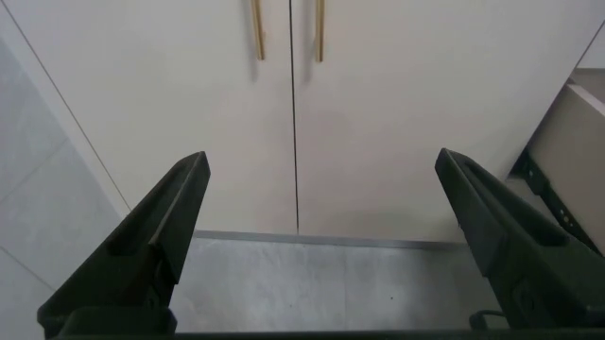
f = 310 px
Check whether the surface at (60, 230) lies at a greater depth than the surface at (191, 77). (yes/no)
yes

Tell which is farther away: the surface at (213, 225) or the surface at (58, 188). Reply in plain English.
Measured from the camera, the farther of the surface at (213, 225) and the surface at (58, 188) is the surface at (213, 225).

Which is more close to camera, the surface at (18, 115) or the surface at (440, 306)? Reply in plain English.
Between the surface at (18, 115) and the surface at (440, 306), the one that comes first in depth is the surface at (18, 115).

